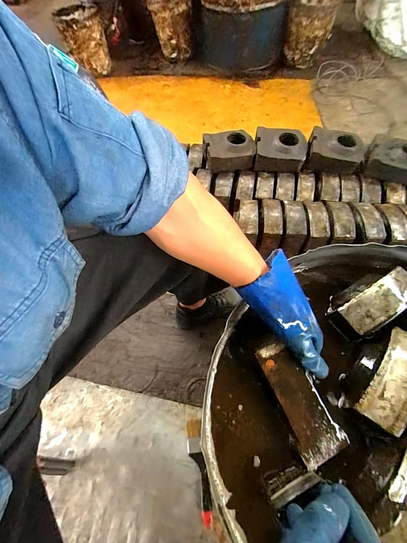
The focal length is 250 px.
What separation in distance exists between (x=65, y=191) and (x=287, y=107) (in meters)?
1.837

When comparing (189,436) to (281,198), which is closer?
(189,436)

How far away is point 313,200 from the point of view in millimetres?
905

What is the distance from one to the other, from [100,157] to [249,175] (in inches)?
33.59

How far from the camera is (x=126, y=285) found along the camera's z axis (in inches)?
15.77

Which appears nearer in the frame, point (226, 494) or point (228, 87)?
point (226, 494)

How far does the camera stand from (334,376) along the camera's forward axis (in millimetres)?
429

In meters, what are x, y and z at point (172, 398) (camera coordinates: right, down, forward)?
(-0.089, 0.359, 0.713)

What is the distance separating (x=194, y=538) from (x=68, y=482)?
332 mm

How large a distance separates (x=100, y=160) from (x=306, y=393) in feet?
1.324

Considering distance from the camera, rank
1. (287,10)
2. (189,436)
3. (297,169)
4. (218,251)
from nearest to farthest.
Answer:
(218,251) < (189,436) < (297,169) < (287,10)

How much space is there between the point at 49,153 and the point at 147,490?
74.8cm

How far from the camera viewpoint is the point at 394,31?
6.032 ft

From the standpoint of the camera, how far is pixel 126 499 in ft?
1.979

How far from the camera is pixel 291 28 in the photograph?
63.40 inches

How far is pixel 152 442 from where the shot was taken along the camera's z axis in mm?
663

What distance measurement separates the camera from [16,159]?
0.557 feet

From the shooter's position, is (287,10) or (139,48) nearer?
(287,10)

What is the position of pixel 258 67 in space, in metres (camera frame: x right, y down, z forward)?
(0.395, -1.462, 1.814)

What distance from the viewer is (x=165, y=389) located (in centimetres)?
72.8

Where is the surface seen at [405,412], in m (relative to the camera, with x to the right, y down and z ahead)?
(0.277, 0.194, 0.346)

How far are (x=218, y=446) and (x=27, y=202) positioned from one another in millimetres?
400

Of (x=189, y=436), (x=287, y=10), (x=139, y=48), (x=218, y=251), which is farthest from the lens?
(x=139, y=48)
